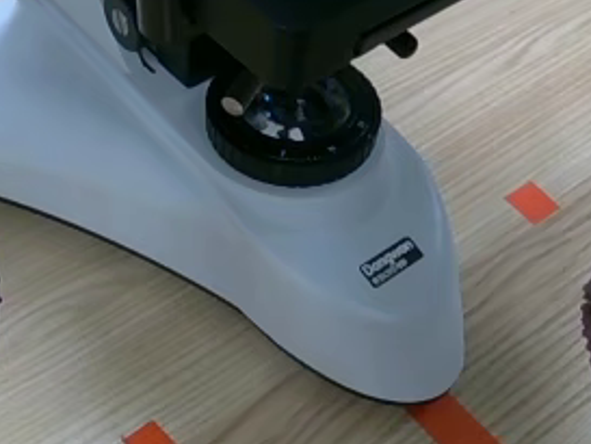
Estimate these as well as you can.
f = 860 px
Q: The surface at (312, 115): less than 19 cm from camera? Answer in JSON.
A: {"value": false}
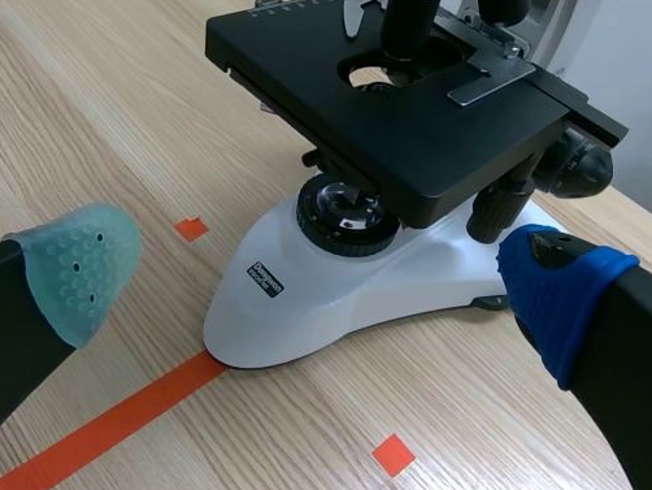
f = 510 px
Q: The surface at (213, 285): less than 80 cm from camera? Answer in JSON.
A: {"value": true}
